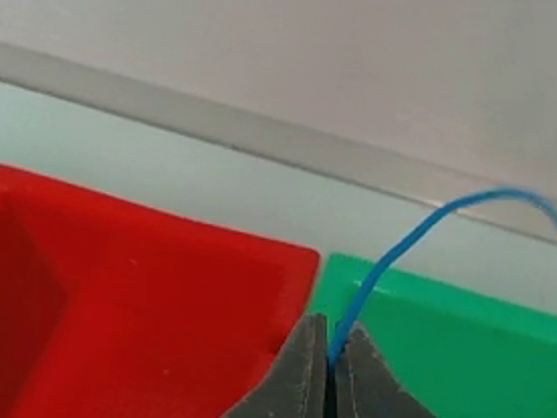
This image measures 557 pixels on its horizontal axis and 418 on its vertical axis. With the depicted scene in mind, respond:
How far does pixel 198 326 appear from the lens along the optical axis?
30.3 cm

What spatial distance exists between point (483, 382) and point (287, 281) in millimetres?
81

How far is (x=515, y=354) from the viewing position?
24.6cm

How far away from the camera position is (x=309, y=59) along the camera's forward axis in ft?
1.161

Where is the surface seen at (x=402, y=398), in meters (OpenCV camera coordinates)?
(0.016, 0.024, 0.100)

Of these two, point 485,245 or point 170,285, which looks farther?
point 485,245

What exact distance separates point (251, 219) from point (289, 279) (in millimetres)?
114

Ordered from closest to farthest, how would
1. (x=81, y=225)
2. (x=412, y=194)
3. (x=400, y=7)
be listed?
(x=81, y=225) → (x=400, y=7) → (x=412, y=194)

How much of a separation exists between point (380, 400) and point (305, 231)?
0.838 feet

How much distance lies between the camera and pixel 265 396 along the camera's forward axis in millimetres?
102

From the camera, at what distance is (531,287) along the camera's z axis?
13.10 inches

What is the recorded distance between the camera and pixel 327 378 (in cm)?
10.8

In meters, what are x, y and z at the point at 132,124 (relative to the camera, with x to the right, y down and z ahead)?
(-0.070, -0.041, 0.392)

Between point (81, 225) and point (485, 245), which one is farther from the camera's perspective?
point (485, 245)

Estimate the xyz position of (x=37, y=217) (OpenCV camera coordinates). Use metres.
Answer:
(-0.083, 0.003, 0.279)

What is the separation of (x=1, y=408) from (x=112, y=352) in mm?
45

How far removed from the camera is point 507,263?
0.341m

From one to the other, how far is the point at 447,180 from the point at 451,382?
12.6 centimetres

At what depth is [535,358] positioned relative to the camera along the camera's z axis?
0.244 m

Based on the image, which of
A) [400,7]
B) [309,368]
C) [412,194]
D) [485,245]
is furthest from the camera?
[412,194]

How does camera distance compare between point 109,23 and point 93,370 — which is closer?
point 93,370

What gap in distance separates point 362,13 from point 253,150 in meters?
0.104

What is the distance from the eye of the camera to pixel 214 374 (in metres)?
0.309
